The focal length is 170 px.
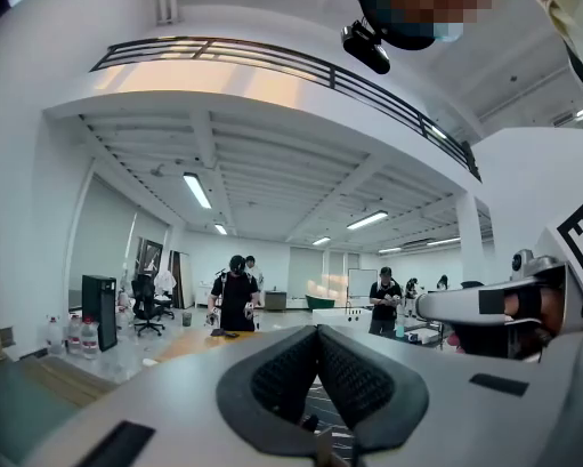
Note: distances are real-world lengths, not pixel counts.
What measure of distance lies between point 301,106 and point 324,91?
0.384 meters

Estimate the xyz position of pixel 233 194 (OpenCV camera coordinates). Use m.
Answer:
(-1.267, -0.840, 3.678)

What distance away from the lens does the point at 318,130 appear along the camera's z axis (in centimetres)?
147.5

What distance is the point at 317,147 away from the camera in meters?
2.044

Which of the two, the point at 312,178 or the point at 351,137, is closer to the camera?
the point at 351,137

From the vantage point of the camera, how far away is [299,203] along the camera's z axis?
3.795 meters

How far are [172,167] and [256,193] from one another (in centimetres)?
162.3

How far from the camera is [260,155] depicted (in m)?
2.346

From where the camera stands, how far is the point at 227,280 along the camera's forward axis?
2028mm

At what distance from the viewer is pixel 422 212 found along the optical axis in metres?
3.090

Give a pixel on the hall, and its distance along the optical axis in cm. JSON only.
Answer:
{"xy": [235, 289], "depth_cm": 201.0}

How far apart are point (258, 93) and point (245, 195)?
8.492 feet

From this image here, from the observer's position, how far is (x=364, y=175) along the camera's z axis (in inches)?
86.37

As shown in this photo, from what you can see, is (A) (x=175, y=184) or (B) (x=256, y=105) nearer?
(B) (x=256, y=105)

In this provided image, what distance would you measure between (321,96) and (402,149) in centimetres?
98.7

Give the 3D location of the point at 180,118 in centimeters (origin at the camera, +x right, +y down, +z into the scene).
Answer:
(-132.1, -133.5, 167.3)

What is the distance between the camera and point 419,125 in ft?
6.681
